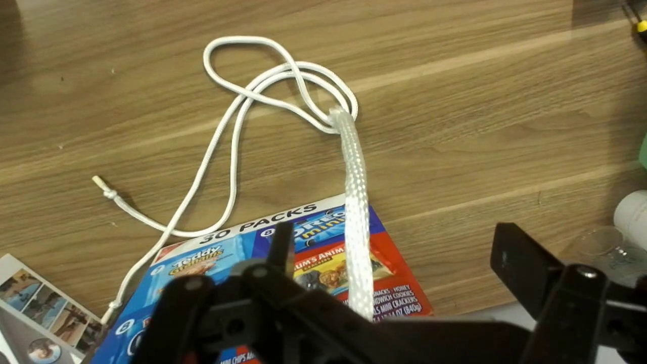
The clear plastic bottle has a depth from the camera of 45.0 cm.
